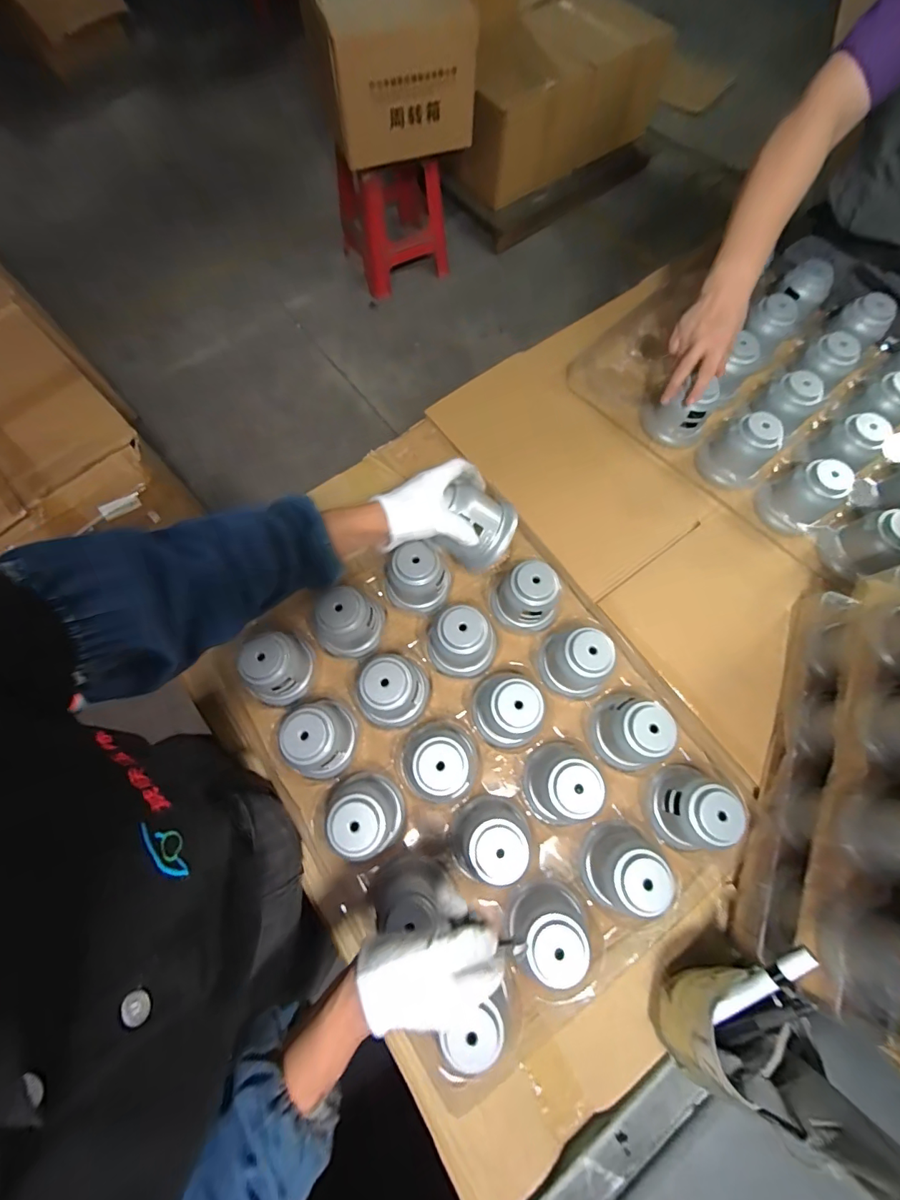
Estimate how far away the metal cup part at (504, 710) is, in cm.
52.1
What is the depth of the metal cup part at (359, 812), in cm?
48.8
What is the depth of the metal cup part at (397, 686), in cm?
52.8
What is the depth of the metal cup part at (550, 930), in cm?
45.1
